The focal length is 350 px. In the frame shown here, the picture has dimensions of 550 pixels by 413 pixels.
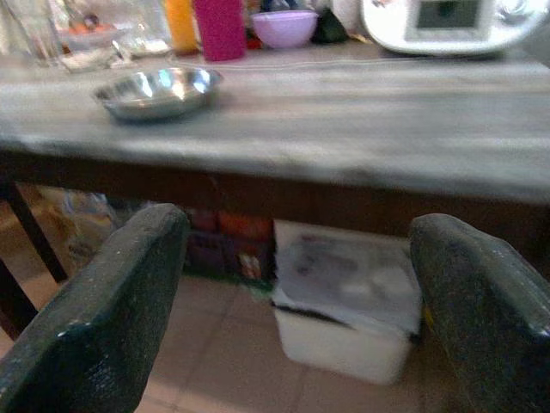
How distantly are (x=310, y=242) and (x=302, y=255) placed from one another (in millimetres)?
50

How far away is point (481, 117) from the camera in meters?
0.35

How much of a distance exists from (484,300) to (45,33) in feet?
3.17

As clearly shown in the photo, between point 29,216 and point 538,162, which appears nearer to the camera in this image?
point 538,162

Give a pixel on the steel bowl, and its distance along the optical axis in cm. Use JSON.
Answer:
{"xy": [156, 91], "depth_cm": 47.8}

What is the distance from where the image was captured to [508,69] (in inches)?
19.68

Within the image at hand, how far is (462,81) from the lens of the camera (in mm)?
463

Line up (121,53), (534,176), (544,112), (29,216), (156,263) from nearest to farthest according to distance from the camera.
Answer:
(156,263) → (534,176) → (544,112) → (121,53) → (29,216)

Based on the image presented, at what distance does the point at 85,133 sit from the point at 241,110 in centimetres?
17.8

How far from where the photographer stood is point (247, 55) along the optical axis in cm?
74.4

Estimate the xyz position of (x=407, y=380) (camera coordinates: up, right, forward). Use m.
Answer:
(-0.445, 0.330, 0.854)

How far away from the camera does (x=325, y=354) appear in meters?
0.85

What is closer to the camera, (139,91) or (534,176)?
(534,176)

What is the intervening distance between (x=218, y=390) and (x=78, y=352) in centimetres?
93.6

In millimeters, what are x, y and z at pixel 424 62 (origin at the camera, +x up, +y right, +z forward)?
(227, 247, 568)

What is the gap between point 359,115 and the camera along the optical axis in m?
0.37

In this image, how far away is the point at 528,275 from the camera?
0.217 ft

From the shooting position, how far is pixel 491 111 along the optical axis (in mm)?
360
